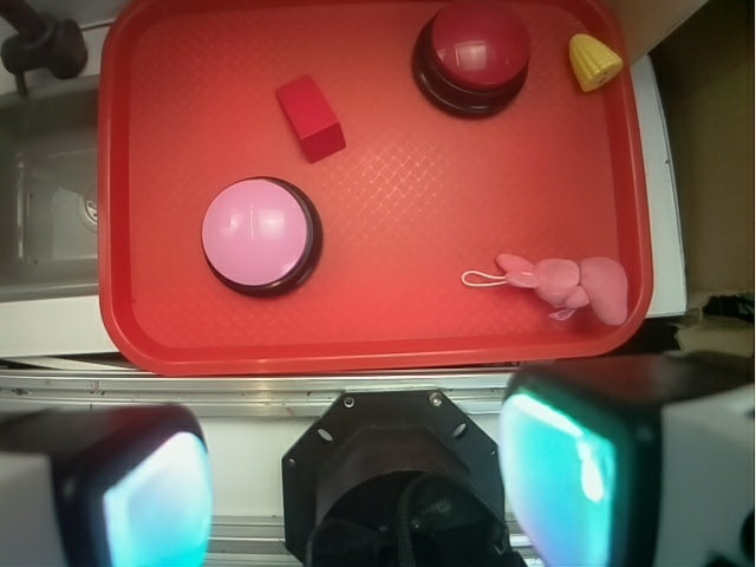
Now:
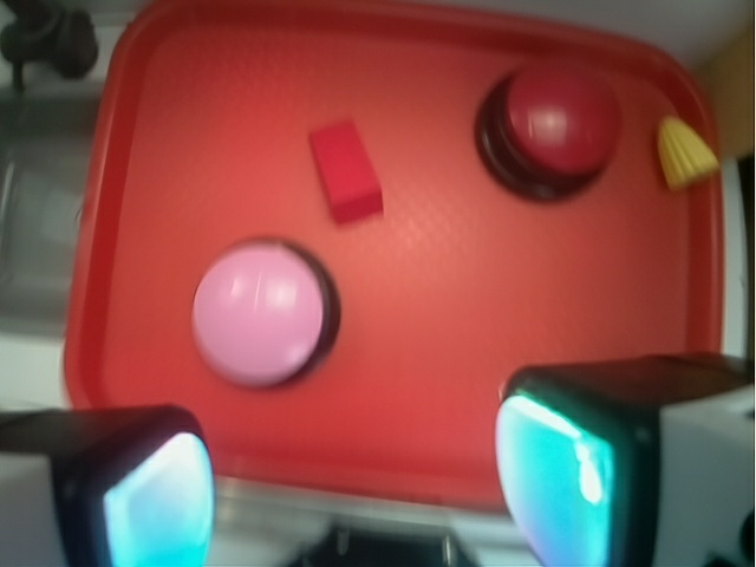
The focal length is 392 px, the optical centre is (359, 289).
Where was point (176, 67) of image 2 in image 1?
[157, 54]
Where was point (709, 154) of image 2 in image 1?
[613, 56]
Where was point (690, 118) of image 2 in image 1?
[596, 30]
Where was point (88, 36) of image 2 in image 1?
[78, 39]
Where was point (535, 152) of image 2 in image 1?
[460, 75]
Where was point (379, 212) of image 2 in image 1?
[342, 145]
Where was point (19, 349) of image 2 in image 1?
[60, 306]
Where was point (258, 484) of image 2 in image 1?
[276, 380]
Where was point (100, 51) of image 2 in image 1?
[90, 52]
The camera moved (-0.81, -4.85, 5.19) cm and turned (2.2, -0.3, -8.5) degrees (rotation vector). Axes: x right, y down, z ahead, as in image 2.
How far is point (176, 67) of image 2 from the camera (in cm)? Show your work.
In image 1: (157, 54)
Lens distortion: too large to triangulate
Estimated depth ≈ 24.8 cm
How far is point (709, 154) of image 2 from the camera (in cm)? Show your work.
In image 1: (613, 56)
Lens distortion: too large to triangulate
Estimated depth ≈ 22.5 cm
